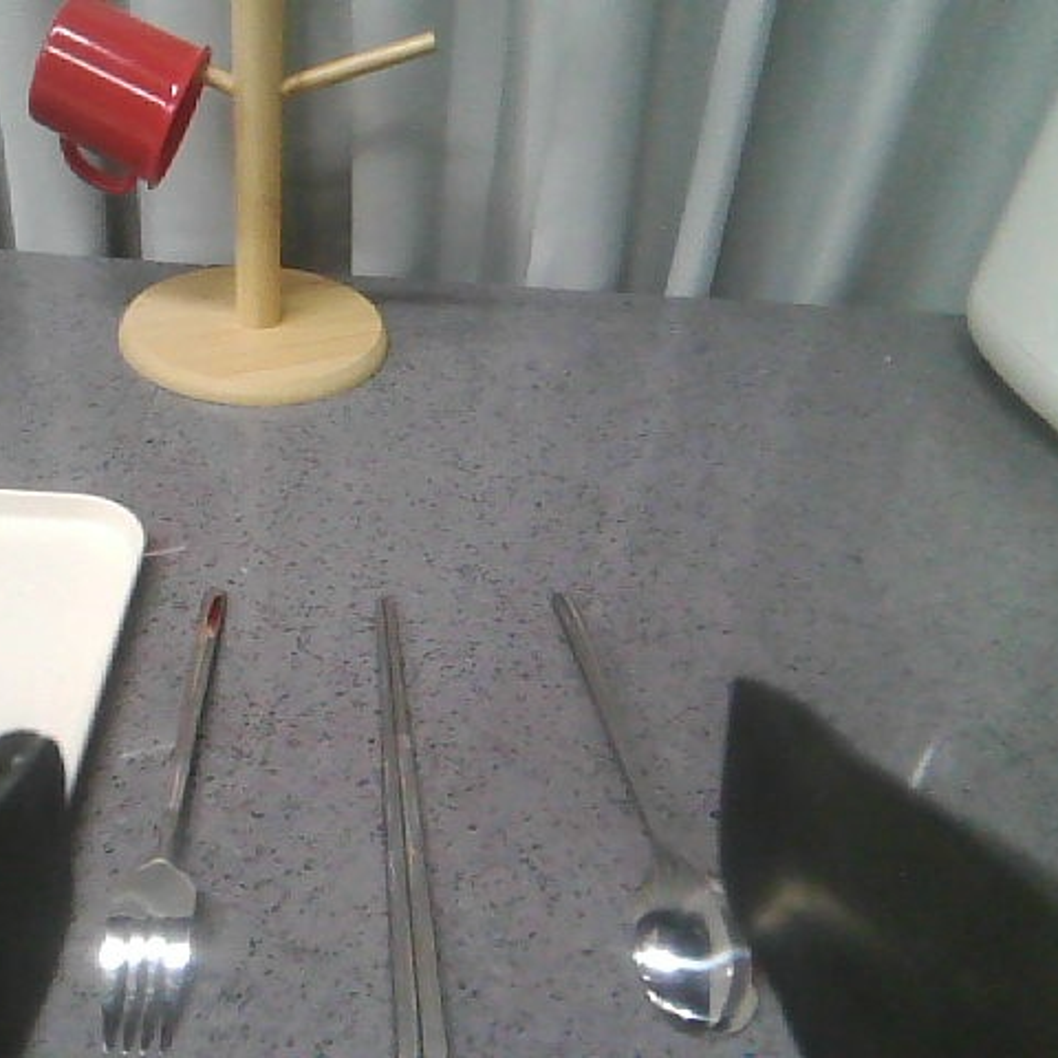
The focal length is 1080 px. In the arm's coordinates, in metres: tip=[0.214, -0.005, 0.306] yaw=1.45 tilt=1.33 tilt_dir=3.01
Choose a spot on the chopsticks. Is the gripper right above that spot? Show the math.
Chopsticks: at (400, 884)
Going straight down, the gripper lands: below the image
Gap right in the image ~ 0.002 m
Gap up in the image ~ 0.133 m
Image right, in the arm's axes = (cos(yaw), sin(yaw)) = (cos(1.45), sin(1.45)) = (0.121, 0.993)
Image up, in the arm's axes = (-sin(yaw), cos(yaw)) = (-0.993, 0.121)
Move = gap right * image right + gap up * image up = 0.002 * (0.121, 0.993) + 0.133 * (-0.993, 0.121) = (-0.132, 0.018) m
New position = tip + move = (0.214, -0.005) + (-0.132, 0.018) = (0.082, 0.013) m
Distance to move = sqrt((-0.132)**2 + 0.018**2) = 0.133 m
Lined up (within 0.02 m)? 0.133 >= 0.02, so no
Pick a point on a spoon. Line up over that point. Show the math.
Spoon: at (653, 884)
Going straight down, the gripper lands: below the image
Gap right in the image ~ 0.082 m
Gap up in the image ~ 0.138 m
Image right, in the arm's axes = (cos(yaw), sin(yaw)) = (cos(1.45), sin(1.45)) = (0.121, 0.993)
Image up, in the arm's axes = (-sin(yaw), cos(yaw)) = (-0.993, 0.121)
Move = gap right * image right + gap up * image up = 0.082 * (0.121, 0.993) + 0.138 * (-0.993, 0.121) = (-0.127, 0.098) m
New position = tip + move = (0.214, -0.005) + (-0.127, 0.098) = (0.087, 0.093) m
Distance to move = sqrt((-0.127)**2 + 0.098**2) = 0.160 m
Lined up already (within 0.02 m)? 0.160 >= 0.02, so no
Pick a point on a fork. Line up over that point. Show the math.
Fork: at (179, 818)
Going straight down, the gripper lands: below the image
Gap right in the image ~ -0.069 m
Gap up in the image ~ 0.155 m
Image right, in the arm's axes = (cos(yaw), sin(yaw)) = (cos(1.45), sin(1.45)) = (0.121, 0.993)
Image up, in the arm's axes = (-sin(yaw), cos(yaw)) = (-0.993, 0.121)
Move = gap right * image right + gap up * image up = -0.069 * (0.121, 0.993) + 0.155 * (-0.993, 0.121) = (-0.162, -0.050) m
New position = tip + move = (0.214, -0.005) + (-0.162, -0.050) = (0.052, -0.055) m
Distance to move = sqrt((-0.162)**2 + (-0.050)**2) = 0.170 m
Lined up already (within 0.02 m)? 0.170 >= 0.02, so no
